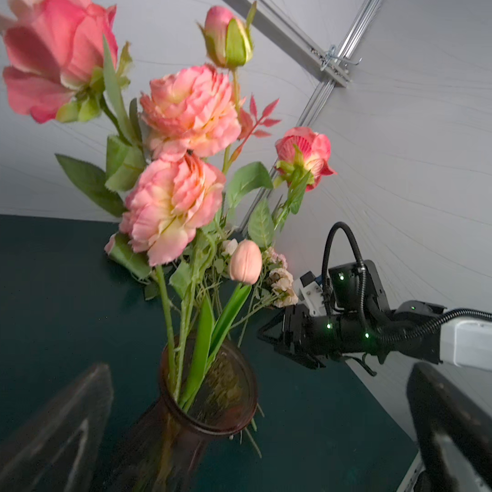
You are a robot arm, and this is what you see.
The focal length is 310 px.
As pictured, is the brown vase located at (158, 454) to the right or the left of the gripper fingers? Format: JSON
Answer: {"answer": "left"}
Keeping the pink bud located at (246, 263) where it is, which way must the brown vase located at (158, 454) be moved to reach it, right or left? Format: JSON
Answer: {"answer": "right"}
Picture-wise, does getting the brown vase located at (158, 454) to the pink bud located at (246, 263) require moving it down or up? Format: JSON
Answer: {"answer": "up"}
